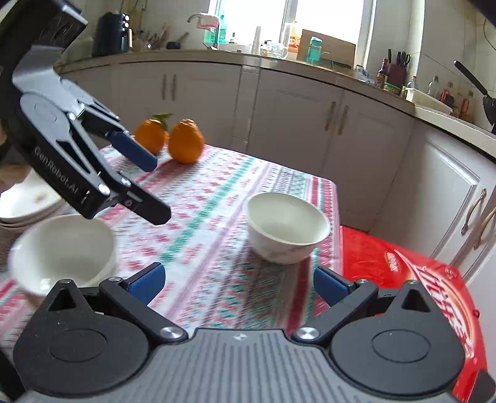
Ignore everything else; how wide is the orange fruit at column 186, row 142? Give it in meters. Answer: 0.074 m
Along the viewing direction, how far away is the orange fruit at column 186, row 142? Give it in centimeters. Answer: 43.8 cm
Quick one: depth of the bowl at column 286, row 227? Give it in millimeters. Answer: 322 mm
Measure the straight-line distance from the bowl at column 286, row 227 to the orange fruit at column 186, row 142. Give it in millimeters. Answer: 263 mm
